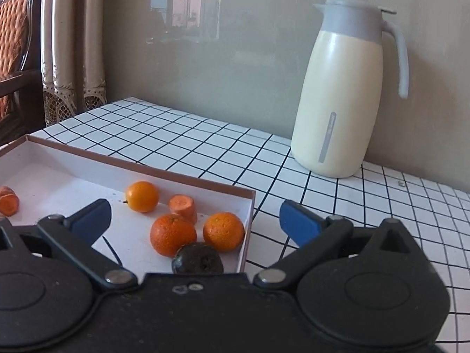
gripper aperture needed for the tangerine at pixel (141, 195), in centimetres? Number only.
3.7

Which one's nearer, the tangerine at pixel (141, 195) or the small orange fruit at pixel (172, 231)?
small orange fruit

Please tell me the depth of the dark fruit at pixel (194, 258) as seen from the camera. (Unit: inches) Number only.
7.8

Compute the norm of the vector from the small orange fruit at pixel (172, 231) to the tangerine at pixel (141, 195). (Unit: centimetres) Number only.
6.7

